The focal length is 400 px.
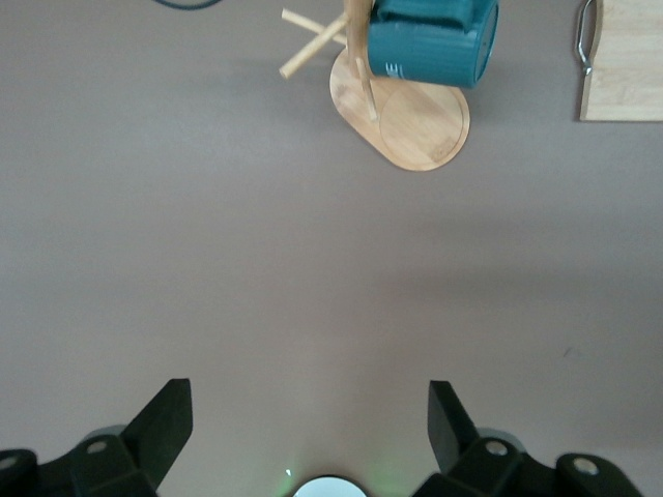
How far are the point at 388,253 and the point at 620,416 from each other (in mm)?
479

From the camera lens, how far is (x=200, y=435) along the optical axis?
2.332ft

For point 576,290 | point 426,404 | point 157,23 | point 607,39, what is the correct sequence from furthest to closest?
point 426,404, point 576,290, point 157,23, point 607,39

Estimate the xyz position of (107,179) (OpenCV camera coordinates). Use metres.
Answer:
(-0.355, -0.115, 0.623)

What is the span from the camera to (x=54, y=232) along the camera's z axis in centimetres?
64.4

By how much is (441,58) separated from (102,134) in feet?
1.712

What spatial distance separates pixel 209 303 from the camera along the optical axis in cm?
65.8

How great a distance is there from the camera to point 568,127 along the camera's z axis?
57.6cm

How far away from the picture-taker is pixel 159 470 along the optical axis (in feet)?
0.400

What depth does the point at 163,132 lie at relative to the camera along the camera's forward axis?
604 mm

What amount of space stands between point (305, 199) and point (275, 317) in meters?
0.199

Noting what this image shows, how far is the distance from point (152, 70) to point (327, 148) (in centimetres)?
28.2

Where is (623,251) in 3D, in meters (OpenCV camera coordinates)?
(0.440, -0.003, 0.608)

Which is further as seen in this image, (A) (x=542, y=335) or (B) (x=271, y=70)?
(A) (x=542, y=335)

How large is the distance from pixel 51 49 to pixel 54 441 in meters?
0.667

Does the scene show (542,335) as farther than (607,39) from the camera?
Yes

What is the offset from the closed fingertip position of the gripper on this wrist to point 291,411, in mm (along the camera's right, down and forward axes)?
(-64, 212, 528)

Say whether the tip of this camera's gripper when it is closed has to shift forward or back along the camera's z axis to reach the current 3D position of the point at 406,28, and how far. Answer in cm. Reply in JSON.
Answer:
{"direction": "forward", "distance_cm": 17.1}

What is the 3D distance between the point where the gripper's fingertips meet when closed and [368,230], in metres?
0.470

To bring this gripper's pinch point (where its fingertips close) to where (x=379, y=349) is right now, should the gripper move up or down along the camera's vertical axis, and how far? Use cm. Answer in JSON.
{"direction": "down", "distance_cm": 9.6}

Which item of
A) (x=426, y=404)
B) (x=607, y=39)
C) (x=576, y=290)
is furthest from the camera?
(x=426, y=404)

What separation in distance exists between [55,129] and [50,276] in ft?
0.782

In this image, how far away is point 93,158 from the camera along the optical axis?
0.617 meters

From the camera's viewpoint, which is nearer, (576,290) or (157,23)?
(157,23)

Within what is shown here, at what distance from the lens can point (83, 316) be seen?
2.206ft

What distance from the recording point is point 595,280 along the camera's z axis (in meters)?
0.619

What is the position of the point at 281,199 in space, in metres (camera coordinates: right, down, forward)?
(-0.082, -0.082, 0.617)
